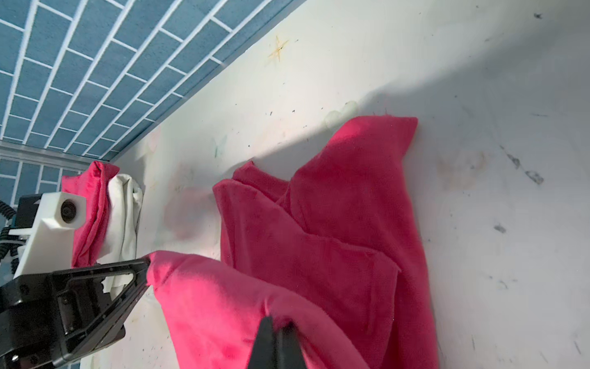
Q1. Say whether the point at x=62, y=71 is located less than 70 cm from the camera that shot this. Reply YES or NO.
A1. YES.

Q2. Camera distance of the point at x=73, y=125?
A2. 56.9 cm.

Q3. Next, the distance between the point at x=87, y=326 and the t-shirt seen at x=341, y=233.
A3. 19.3 cm.

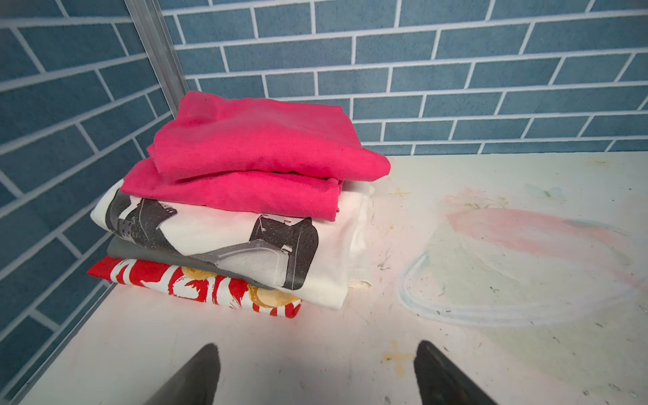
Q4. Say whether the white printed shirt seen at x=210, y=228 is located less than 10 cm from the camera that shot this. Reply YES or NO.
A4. NO.

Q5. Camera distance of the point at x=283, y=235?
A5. 20.5 cm.

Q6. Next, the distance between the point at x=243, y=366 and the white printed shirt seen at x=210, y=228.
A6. 11.1 cm.

